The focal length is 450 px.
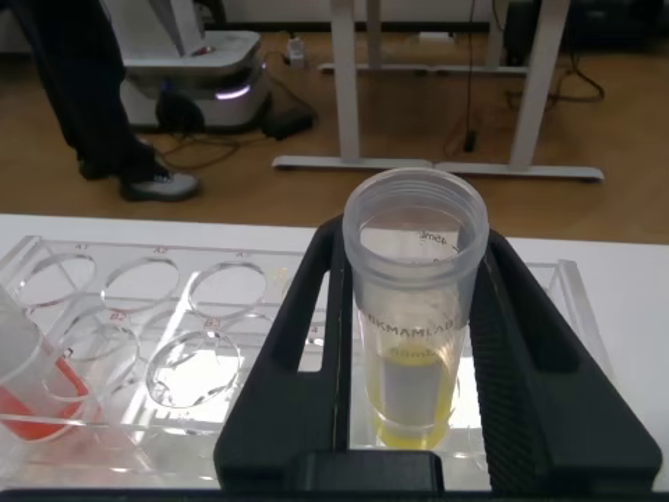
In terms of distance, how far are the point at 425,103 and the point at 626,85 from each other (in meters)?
0.998

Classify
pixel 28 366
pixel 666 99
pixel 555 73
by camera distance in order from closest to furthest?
1. pixel 28 366
2. pixel 666 99
3. pixel 555 73

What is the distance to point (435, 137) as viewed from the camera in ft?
5.973

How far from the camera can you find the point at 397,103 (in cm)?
205.5

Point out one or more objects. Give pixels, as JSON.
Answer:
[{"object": "slim clear yellow-liquid test tube", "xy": [413, 314]}]

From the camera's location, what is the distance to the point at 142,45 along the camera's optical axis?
5.986 ft

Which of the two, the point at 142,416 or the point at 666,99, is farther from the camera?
the point at 666,99

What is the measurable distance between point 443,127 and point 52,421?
6.174ft

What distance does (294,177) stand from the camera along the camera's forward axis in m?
1.670

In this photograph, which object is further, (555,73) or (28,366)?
(555,73)

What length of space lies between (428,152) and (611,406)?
1738mm

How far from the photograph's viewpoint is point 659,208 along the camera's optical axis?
54.56 inches

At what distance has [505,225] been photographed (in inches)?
54.40

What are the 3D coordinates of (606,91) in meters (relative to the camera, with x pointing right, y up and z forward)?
(1.289, 0.755, 2.029)

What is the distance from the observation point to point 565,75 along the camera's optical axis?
2175mm

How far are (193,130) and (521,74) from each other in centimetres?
160.9

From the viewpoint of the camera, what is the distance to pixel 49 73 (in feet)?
4.243

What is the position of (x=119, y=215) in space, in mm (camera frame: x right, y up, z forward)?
(-717, 119, 1580)
